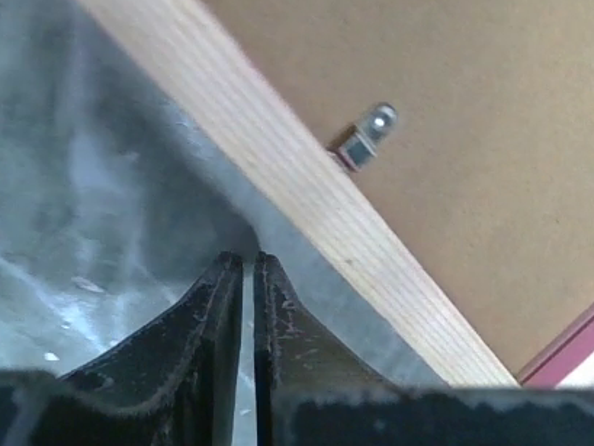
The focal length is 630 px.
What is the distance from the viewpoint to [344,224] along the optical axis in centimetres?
14.9

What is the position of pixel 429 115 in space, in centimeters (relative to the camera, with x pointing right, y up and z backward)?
(3.1, 2.6, -15.0)

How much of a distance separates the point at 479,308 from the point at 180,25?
0.124 m

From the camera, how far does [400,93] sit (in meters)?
0.143

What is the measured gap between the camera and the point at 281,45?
4.98 inches

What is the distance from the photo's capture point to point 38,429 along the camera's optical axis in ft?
0.111

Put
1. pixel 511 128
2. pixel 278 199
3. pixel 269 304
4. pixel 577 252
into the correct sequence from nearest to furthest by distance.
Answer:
pixel 269 304, pixel 278 199, pixel 511 128, pixel 577 252

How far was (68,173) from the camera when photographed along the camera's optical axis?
0.126 m

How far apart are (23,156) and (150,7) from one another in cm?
4.0

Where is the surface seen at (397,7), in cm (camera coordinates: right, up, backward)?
(2.1, 4.6, -13.3)

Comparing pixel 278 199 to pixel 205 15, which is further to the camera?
pixel 278 199

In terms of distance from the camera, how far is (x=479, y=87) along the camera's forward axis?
151 mm

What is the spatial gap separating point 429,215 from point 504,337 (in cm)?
6.1

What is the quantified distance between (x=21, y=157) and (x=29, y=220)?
0.046 ft

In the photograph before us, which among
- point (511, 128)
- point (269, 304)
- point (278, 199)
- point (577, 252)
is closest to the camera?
point (269, 304)

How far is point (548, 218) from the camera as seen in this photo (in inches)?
7.20

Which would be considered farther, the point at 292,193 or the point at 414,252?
the point at 414,252

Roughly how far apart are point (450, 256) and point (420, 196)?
0.079ft

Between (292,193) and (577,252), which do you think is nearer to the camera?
(292,193)

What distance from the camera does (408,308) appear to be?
172 millimetres

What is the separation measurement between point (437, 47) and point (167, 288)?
0.084 meters

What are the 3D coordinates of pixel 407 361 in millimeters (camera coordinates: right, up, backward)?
(33, -42, -195)

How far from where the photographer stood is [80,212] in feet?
0.430
